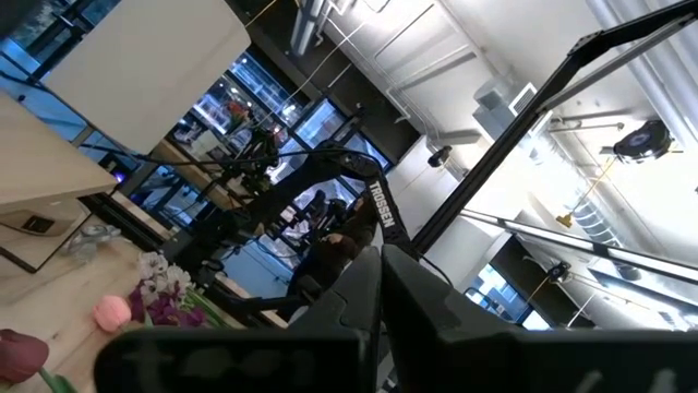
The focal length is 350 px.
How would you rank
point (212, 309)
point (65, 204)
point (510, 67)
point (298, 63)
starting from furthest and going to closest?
1. point (298, 63)
2. point (510, 67)
3. point (212, 309)
4. point (65, 204)

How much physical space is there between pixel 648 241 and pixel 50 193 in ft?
13.782

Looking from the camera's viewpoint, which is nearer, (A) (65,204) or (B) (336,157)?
(A) (65,204)

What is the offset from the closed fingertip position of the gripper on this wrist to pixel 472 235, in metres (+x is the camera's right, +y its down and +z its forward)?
(1.646, 0.458, 4.706)

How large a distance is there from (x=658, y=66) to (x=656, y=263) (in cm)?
176.7

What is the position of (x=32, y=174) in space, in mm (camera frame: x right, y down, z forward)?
(-271, -22, 297)

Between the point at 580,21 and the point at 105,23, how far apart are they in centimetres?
277.7

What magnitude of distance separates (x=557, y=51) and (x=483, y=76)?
86.4 centimetres

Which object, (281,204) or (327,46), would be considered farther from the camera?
(327,46)

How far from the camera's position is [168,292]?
1.702ft

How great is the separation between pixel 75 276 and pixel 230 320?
30.7 centimetres

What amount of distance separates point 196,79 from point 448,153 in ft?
15.541

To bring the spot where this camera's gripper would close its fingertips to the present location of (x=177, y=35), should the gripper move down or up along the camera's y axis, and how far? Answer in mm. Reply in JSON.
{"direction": "up", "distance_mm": 254}

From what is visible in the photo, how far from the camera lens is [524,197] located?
13.007 feet

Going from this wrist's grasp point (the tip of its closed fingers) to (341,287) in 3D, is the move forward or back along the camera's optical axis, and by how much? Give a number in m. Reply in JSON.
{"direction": "back", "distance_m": 0.034}

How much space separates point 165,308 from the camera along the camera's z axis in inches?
19.65

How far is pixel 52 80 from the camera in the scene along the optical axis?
1.457 ft

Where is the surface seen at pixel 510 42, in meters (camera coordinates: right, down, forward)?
(1.341, -1.329, 2.945)

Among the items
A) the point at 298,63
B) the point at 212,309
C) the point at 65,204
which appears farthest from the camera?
the point at 298,63

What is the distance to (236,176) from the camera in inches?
83.27

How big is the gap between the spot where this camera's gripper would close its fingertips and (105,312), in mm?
472

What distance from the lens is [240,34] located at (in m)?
0.539

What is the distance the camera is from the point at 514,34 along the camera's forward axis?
2.848 metres

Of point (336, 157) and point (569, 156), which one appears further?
point (569, 156)

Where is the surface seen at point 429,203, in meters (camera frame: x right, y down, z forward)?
(1.092, 0.046, 4.970)

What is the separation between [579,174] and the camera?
132.45 inches

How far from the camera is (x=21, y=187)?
27.0cm
